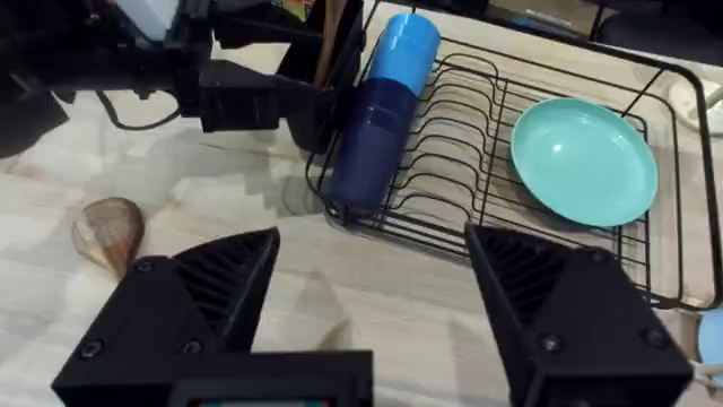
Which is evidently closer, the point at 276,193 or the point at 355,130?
the point at 355,130

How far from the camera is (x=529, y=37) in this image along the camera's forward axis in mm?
629

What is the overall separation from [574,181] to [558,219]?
0.173ft

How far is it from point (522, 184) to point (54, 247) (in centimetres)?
53.4

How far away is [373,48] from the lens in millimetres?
595

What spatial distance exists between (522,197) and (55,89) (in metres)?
0.476

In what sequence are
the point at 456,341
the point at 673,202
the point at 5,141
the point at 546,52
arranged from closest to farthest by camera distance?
the point at 5,141 → the point at 456,341 → the point at 673,202 → the point at 546,52

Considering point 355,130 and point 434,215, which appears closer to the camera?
point 355,130

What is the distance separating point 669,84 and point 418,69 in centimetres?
40.2

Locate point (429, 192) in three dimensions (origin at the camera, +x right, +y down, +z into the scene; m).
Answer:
(0.076, -0.006, 0.497)

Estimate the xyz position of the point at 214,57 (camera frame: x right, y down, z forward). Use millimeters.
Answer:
(-211, -195, 572)

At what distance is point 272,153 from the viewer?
1.671ft

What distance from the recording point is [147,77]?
329 mm

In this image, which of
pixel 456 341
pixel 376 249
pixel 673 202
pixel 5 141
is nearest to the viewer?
pixel 5 141

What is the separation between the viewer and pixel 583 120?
52.8cm

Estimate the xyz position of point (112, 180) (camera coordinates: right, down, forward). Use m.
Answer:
(-0.295, -0.020, 0.479)

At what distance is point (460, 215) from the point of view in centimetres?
48.6

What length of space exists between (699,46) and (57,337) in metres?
1.684

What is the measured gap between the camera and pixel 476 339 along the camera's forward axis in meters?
0.428

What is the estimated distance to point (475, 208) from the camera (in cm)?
49.0

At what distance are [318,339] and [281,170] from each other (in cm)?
20.2

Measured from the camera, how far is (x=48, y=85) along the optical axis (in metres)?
0.314
